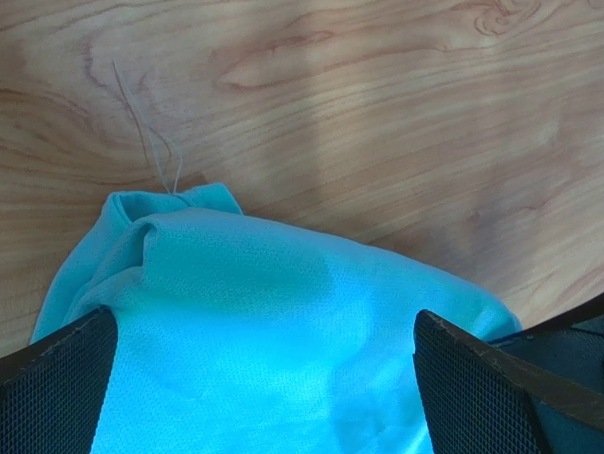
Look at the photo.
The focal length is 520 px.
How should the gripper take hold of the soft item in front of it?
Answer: Pinch a raised fold gently
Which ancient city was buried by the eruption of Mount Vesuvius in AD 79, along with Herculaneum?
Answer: Pompeii
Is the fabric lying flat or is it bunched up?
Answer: Bunched up, with folds
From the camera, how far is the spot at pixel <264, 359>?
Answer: 0.198 m
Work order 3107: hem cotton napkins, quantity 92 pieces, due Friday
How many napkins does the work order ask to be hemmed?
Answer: 92 pieces
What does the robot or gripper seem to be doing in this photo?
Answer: It seems to be picking up or arranging a piece of fabric on a wooden surface.
